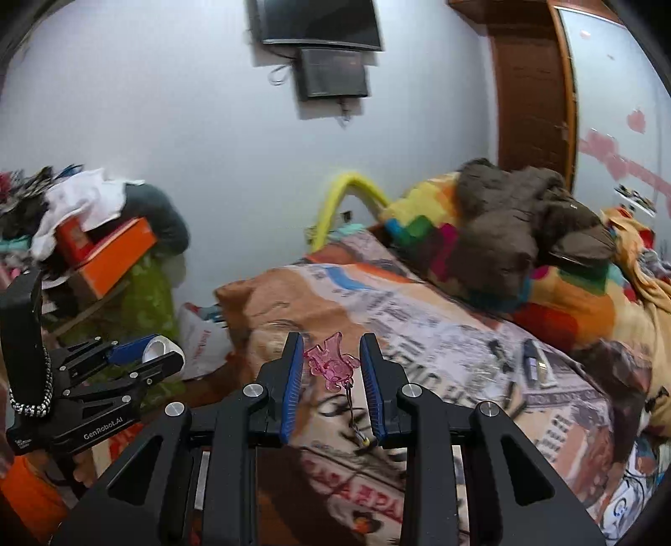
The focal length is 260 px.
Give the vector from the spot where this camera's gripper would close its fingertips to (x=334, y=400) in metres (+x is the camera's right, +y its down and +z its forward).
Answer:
(0.010, 0.161, 0.254)

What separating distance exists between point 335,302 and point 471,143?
233.8 cm

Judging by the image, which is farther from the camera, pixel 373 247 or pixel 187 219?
pixel 187 219

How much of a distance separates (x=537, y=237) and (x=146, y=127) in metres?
1.36

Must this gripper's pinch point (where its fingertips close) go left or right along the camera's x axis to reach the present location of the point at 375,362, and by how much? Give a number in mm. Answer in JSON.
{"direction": "right", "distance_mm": 17}

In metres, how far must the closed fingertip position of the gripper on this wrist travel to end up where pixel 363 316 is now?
0.40

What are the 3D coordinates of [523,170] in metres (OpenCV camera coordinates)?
(0.532, -0.290, 0.506)

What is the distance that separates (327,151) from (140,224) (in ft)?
3.25

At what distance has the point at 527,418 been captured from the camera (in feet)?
0.86

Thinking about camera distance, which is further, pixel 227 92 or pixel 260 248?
pixel 260 248

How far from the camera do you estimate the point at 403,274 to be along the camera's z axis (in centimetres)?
74.3

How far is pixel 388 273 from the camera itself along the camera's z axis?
637mm

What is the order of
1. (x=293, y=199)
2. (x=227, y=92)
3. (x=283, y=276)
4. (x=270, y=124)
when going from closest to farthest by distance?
(x=283, y=276) → (x=227, y=92) → (x=270, y=124) → (x=293, y=199)

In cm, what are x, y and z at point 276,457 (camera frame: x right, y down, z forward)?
(-16.4, 58.4, 68.4)

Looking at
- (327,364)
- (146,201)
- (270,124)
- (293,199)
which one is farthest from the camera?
(293,199)

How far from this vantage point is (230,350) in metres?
1.05

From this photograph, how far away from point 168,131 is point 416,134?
1.52 m

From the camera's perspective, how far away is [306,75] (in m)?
0.92

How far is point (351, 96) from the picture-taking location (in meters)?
1.09

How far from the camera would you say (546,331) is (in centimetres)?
39.5

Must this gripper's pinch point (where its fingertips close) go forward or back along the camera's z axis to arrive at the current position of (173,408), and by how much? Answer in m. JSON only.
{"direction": "back", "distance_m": 0.069}

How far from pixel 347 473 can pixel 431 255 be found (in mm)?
598

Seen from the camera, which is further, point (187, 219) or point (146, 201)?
point (187, 219)

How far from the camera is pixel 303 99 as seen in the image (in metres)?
1.01

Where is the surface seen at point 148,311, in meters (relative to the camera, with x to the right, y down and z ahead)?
(-0.539, 0.100, 0.644)

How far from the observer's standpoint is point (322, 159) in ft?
4.12

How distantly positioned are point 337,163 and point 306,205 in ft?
0.95
